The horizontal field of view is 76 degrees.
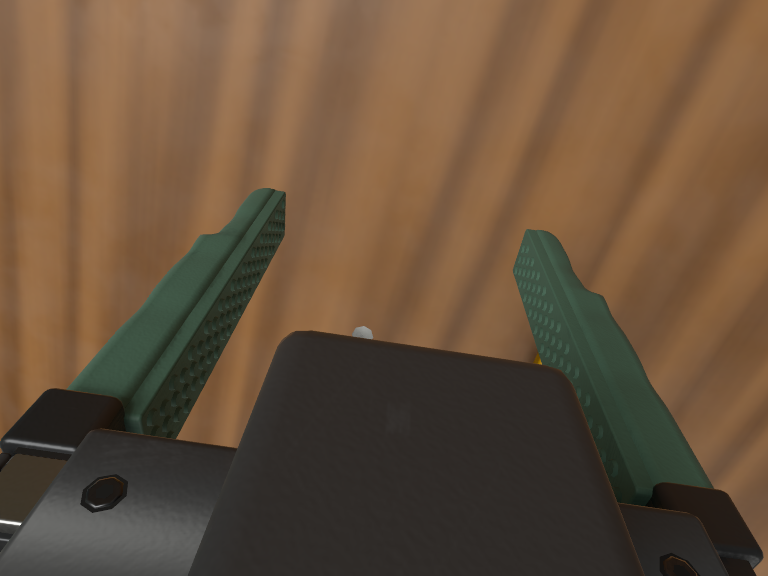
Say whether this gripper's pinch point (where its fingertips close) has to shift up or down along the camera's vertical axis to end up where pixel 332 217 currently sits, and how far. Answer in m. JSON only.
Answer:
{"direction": "up", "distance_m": 0.022}

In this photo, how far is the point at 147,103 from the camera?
10.66 inches

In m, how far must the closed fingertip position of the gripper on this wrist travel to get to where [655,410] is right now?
0.096

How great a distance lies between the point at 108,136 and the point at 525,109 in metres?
0.233

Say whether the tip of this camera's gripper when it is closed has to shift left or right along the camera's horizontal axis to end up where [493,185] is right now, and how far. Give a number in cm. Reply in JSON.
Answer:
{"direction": "right", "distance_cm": 5.3}

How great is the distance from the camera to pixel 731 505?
0.252 feet

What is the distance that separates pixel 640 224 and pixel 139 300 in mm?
311

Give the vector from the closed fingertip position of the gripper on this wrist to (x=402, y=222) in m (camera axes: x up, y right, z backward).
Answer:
(0.018, 0.004, -0.112)

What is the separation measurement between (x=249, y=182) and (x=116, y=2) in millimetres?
109

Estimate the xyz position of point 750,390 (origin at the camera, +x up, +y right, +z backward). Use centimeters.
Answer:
(-6.2, 22.1, -29.4)

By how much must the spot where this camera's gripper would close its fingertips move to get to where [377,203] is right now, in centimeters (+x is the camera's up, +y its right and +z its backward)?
(2.9, -1.0, -10.9)

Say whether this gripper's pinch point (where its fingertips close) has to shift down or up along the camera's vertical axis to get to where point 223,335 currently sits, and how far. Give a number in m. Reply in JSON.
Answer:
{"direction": "down", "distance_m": 0.030}

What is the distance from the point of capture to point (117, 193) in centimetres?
29.6

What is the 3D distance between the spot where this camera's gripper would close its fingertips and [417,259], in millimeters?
121

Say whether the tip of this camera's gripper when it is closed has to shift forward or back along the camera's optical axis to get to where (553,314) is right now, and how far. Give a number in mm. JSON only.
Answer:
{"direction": "back", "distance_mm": 40}

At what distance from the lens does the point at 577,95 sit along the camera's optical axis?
0.241m

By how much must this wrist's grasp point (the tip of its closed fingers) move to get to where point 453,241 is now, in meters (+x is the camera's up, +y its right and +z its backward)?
(0.007, 0.033, -0.113)

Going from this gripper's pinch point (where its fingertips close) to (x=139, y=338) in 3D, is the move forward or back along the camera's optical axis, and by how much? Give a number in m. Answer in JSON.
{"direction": "back", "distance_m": 0.075}

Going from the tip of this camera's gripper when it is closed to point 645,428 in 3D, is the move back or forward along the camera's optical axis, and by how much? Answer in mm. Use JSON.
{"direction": "back", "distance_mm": 77}

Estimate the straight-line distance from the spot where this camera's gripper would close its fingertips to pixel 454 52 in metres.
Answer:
0.124
